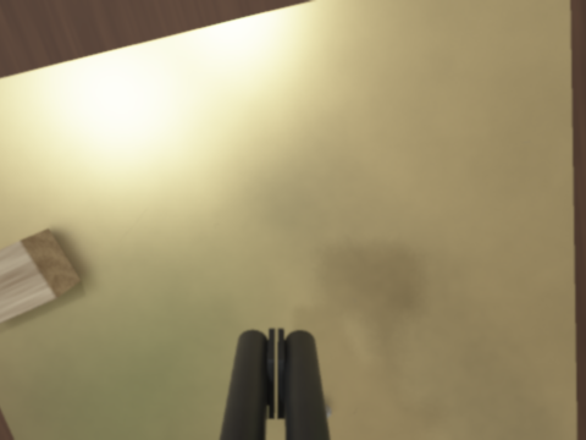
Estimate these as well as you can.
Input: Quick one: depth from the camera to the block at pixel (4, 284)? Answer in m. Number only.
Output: 0.207
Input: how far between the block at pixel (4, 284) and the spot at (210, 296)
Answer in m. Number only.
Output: 0.120
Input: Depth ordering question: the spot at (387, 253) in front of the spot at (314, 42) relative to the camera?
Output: No
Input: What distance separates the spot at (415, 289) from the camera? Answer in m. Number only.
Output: 0.238
